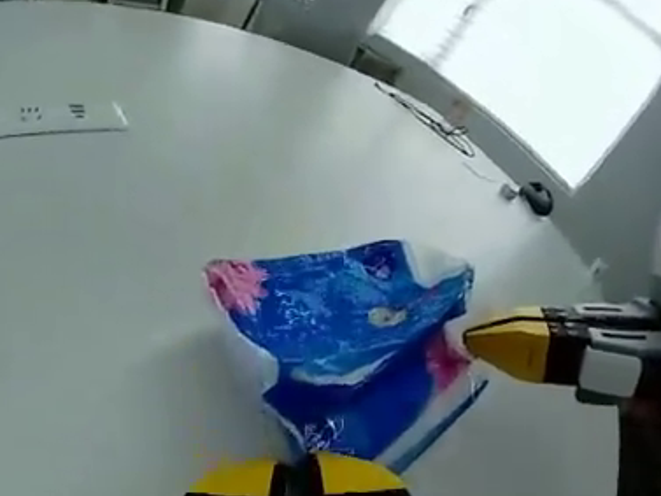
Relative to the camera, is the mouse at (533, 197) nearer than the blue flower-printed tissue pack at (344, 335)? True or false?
False
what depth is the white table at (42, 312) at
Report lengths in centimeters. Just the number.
12.1
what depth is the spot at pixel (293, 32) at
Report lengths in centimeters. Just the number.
126.9
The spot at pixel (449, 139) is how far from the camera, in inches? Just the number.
45.0
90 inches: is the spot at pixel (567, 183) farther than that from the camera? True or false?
False
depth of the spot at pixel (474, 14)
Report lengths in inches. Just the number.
75.0
